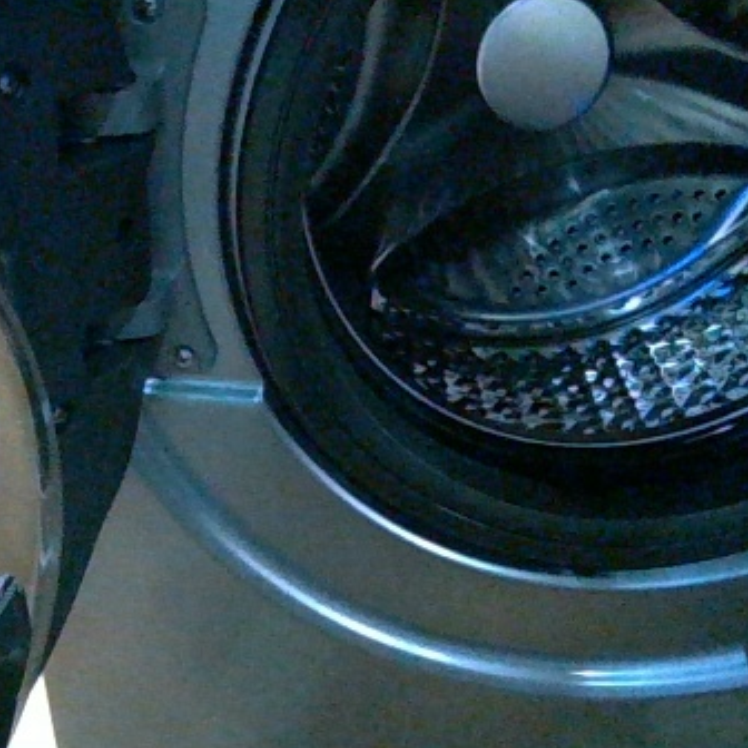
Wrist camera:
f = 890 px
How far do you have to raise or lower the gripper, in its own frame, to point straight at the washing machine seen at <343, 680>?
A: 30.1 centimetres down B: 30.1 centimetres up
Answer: A: 30.1 centimetres down
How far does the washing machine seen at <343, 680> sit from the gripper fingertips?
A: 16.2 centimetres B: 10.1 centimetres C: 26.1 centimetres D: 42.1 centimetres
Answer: D: 42.1 centimetres
